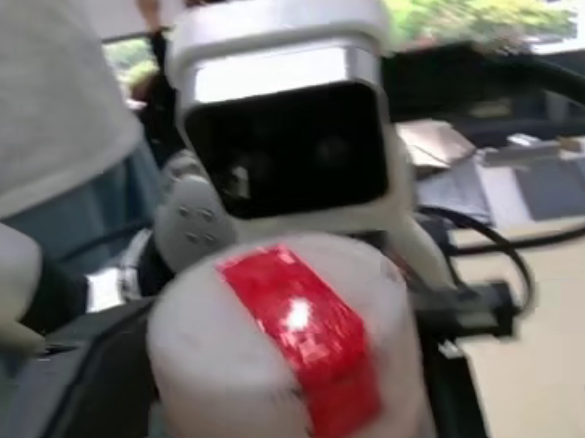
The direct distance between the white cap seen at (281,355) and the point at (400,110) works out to three inches.
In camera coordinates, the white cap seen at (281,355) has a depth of three inches.
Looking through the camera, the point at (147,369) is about four inches away.
